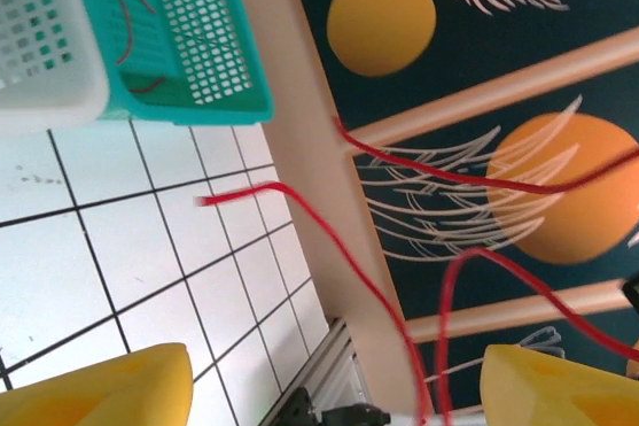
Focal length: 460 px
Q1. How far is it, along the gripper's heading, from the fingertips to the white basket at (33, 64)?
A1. 261 millimetres

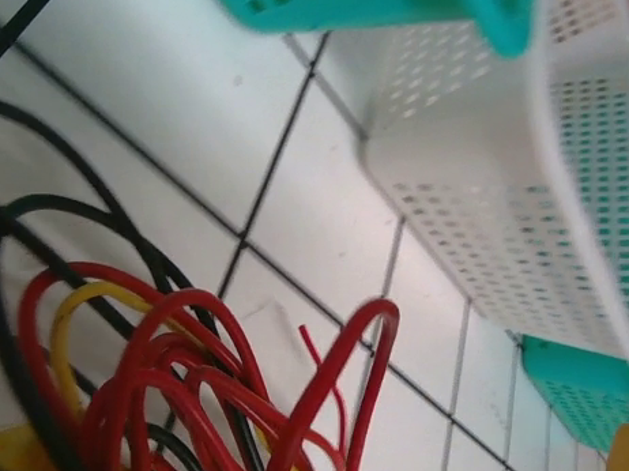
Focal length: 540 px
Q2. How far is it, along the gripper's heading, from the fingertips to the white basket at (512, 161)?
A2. 138 millimetres

